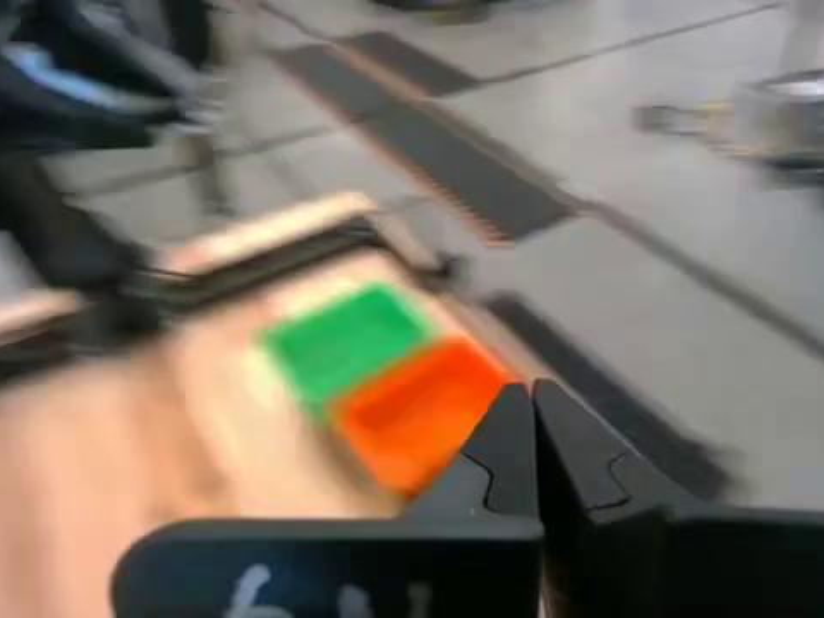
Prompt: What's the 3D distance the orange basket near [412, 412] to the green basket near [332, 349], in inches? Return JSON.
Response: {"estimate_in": 4.8}

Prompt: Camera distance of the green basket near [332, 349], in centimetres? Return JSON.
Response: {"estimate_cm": 62.3}

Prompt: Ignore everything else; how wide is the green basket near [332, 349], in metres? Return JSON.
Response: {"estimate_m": 0.155}

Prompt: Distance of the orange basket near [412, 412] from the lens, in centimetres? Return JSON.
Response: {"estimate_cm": 58.0}

